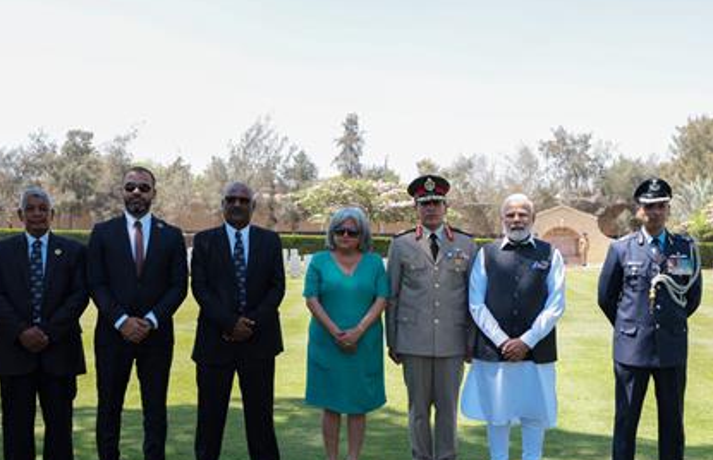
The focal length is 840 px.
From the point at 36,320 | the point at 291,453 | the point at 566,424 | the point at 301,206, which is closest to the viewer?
the point at 36,320

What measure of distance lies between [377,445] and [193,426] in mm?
1796

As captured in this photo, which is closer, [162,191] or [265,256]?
[265,256]

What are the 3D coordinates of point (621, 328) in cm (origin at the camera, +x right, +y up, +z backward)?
(180, -68, -573)

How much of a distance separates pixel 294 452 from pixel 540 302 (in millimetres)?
2475

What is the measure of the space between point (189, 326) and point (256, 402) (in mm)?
9742

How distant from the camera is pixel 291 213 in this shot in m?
64.2

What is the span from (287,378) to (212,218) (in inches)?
2167

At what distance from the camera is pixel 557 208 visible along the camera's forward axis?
56.2 m

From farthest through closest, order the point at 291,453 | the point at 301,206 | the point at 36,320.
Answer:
1. the point at 301,206
2. the point at 291,453
3. the point at 36,320

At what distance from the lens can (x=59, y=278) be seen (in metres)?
5.58

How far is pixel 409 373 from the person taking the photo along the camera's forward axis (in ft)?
19.1

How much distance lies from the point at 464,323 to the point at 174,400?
14.7 ft

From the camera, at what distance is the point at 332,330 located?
571cm

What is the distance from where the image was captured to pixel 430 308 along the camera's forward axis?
19.0 ft

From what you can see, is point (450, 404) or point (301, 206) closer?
point (450, 404)

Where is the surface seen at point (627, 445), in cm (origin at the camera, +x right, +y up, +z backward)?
(183, -146, -566)

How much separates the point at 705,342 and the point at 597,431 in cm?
705

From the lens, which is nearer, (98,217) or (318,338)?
(318,338)

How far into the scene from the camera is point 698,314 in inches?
694

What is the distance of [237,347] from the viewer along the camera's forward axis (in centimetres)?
570

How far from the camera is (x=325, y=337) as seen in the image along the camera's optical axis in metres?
5.82

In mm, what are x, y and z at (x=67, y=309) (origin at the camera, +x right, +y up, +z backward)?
(-1919, -533, -5488)
